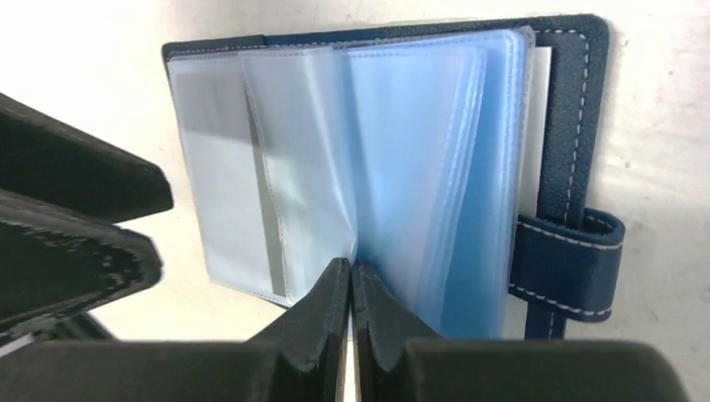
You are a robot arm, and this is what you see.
**Question:** please estimate depth for point column 438, row 192
Tell me briefly.
**Answer:** Somewhere near 4.4 inches.

**Question:** How much larger is the depth of point column 68, row 33 than that of point column 81, row 301? Tell me briefly.
**Answer:** 5.7 inches, approximately.

**Question:** I'd like the distance from the camera to point column 232, row 12. Tell me briefly.
**Answer:** 6.2 inches, roughly.

**Question:** which one closer to camera, point column 163, row 3 or point column 90, row 103? Answer in a sentence.
**Answer:** Point column 163, row 3 is closer to the camera.

